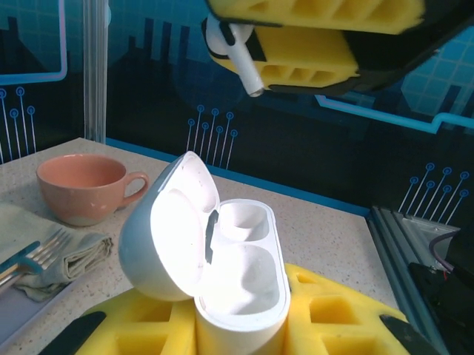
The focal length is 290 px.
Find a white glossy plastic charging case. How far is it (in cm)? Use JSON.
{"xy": [188, 245], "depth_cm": 6.6}
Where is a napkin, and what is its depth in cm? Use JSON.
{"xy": [22, 227], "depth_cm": 35.8}
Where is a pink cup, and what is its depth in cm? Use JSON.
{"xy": [69, 188], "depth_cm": 36.3}
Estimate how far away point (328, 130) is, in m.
0.646
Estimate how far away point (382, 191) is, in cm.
66.8
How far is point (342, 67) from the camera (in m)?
0.117
